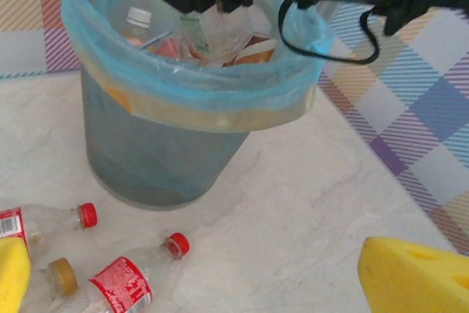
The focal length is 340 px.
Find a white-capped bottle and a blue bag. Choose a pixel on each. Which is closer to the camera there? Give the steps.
White-capped bottle: pixel (139, 19), depth ≈ 43.9 cm
Blue bag: pixel (91, 30), depth ≈ 27.5 cm
Comparison: 27.5 < 43.9
Answer: blue bag
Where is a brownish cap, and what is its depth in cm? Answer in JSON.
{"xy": [61, 275], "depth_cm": 36.7}
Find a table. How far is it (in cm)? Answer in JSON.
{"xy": [283, 213], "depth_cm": 53.9}
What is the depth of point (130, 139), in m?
0.370
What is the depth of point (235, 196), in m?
0.536
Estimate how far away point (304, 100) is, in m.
0.315
